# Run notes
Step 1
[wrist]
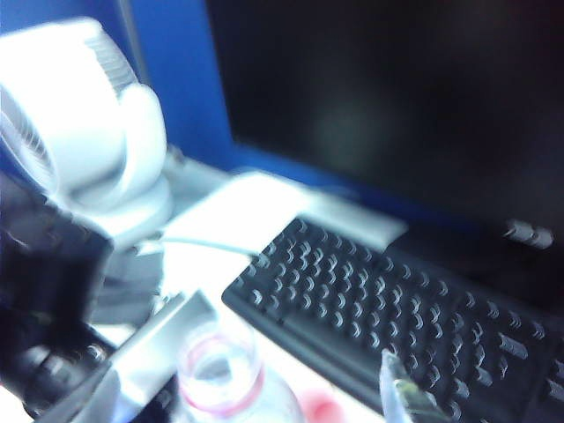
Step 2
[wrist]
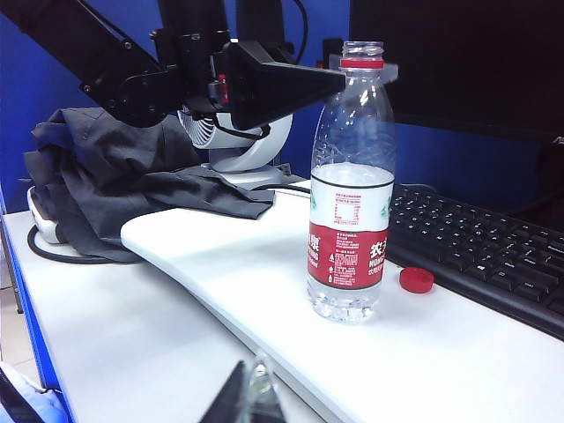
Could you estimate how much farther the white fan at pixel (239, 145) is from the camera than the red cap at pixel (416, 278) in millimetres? 363
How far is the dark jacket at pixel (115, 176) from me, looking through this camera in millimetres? 580
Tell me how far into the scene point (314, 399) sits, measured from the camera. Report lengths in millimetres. 303
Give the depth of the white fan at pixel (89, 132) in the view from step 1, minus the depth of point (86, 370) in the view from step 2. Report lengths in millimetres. 132
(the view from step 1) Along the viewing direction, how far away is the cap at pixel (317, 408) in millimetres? 349
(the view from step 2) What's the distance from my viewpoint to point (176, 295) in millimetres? 471
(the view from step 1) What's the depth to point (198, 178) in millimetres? 769
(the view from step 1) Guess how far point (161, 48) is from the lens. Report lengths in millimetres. 685
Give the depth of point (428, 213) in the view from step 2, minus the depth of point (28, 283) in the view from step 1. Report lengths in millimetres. 278
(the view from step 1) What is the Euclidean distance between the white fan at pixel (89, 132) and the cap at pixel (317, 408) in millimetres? 402
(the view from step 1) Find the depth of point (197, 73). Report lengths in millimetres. 658
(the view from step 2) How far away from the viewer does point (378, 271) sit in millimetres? 335
